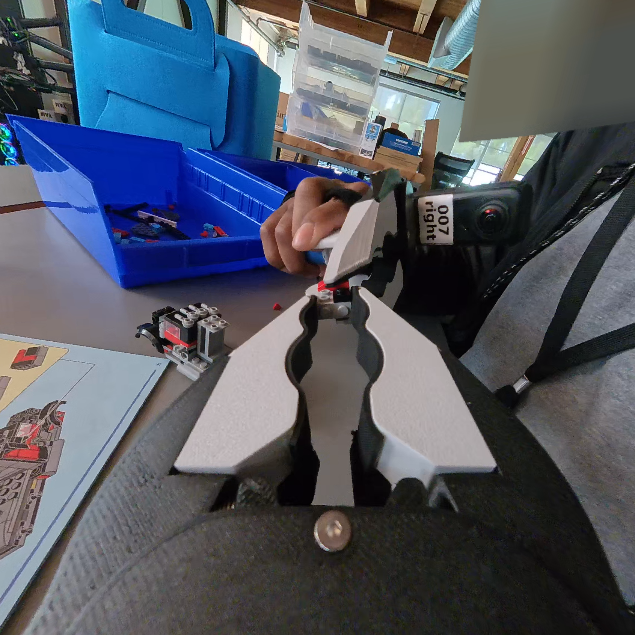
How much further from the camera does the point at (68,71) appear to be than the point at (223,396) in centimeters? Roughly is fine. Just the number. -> 271
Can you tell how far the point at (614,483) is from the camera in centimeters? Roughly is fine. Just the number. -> 16
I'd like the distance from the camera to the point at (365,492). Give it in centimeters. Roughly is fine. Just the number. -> 19
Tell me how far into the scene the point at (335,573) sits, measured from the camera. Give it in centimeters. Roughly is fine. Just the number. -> 4
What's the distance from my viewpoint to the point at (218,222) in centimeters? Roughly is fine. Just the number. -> 51
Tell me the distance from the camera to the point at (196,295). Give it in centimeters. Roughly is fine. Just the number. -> 34
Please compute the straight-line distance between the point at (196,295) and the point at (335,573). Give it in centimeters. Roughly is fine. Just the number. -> 33
